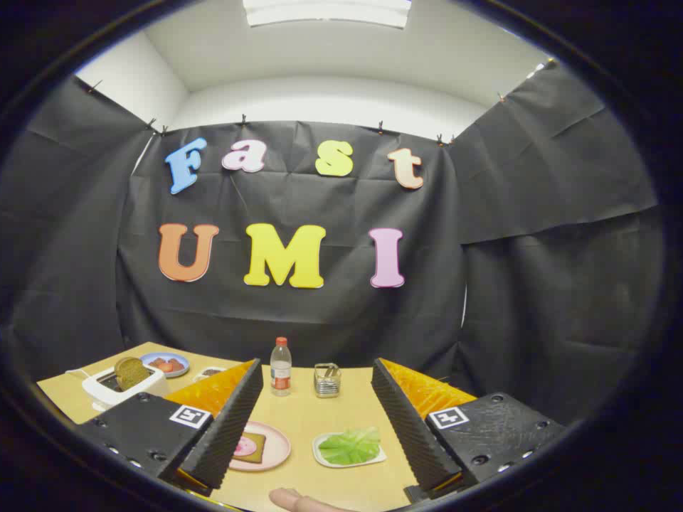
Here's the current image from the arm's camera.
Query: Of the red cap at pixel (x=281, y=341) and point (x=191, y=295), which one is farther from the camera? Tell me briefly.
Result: Point (x=191, y=295) is further away.
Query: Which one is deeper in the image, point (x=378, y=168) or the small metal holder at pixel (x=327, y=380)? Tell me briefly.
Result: Point (x=378, y=168) sits farther back.
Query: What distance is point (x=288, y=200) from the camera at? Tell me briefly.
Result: 1.029 m.
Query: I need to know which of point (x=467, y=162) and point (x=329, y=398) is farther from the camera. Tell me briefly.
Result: Probably point (x=467, y=162).
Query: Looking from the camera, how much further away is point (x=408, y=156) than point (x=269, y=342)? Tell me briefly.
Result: Point (x=408, y=156) sits 0.219 m further back.
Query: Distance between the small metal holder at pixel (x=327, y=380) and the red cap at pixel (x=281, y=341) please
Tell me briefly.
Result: Just about 0.202 m.
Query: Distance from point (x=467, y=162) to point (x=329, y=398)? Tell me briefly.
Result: About 1.398 m.
